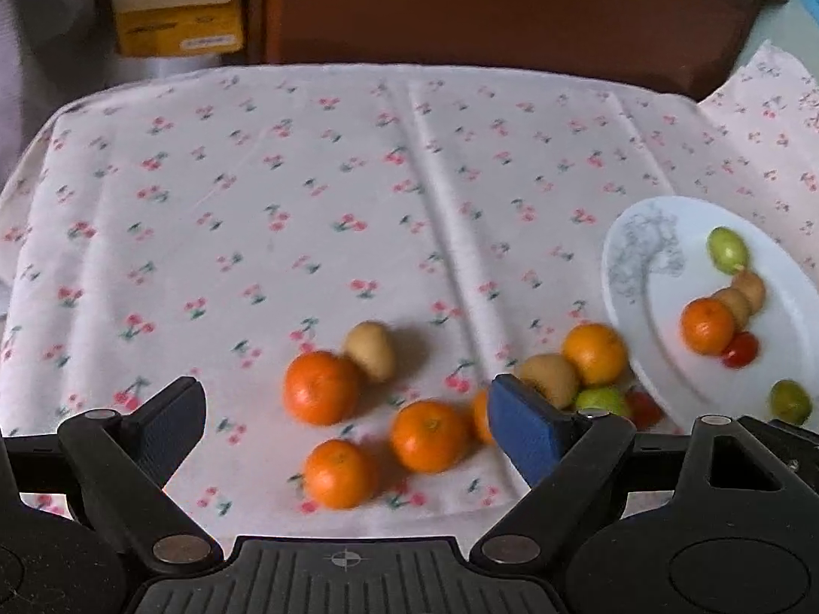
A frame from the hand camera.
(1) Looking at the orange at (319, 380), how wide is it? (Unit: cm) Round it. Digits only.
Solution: 3
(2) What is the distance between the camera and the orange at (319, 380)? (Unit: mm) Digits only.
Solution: 231
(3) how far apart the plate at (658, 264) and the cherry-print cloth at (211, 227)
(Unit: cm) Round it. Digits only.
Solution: 28
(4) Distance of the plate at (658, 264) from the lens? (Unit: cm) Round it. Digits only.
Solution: 32
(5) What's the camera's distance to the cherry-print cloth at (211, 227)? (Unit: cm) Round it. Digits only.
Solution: 31
